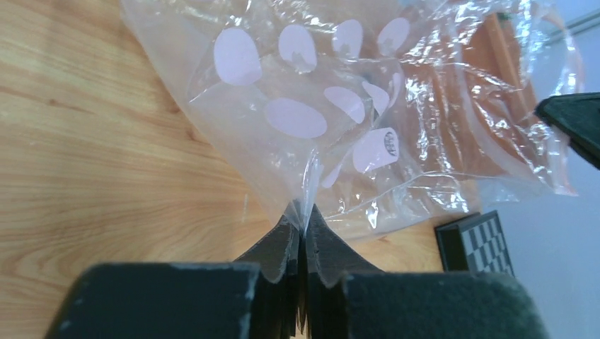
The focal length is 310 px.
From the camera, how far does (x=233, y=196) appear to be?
227 mm

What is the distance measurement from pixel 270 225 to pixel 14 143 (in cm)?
16.1

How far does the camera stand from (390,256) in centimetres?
37.5

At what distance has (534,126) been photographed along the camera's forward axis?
0.698 feet

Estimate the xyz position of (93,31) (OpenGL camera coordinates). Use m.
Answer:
(-0.127, 0.085, -0.181)

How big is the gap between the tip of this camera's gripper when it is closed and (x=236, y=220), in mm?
91

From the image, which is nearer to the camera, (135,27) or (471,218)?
(135,27)

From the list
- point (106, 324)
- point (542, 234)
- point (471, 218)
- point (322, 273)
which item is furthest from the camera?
point (542, 234)

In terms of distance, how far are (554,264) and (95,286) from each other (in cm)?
91.5

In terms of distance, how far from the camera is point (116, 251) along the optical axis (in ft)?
0.535

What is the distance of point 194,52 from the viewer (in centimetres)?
19.4

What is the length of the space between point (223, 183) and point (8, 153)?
0.378 ft

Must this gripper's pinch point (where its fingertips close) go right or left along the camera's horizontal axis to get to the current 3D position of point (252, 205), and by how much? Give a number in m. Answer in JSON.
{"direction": "left", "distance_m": 0.040}

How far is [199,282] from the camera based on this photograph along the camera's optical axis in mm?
33

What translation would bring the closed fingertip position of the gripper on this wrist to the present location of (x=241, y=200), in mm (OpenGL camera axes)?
(-47, -4, -82)

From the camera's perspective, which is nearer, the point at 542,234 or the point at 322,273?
the point at 322,273

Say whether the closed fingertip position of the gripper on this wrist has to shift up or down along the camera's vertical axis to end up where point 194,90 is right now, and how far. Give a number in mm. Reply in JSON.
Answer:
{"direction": "up", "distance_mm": 69}

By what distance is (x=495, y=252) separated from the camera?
0.612 metres

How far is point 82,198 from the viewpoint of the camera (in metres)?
0.158

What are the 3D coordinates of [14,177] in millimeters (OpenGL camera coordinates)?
(-135, -2, -140)

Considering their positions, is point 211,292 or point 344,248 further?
point 344,248

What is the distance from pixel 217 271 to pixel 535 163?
247 millimetres

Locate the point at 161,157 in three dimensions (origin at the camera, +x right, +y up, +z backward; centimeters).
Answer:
(-9.1, 0.9, -19.3)

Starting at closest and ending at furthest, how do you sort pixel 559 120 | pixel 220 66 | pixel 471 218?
pixel 220 66 → pixel 559 120 → pixel 471 218

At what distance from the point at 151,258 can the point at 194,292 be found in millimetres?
167

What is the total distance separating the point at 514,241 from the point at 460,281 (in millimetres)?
894

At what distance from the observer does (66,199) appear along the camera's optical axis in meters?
0.152
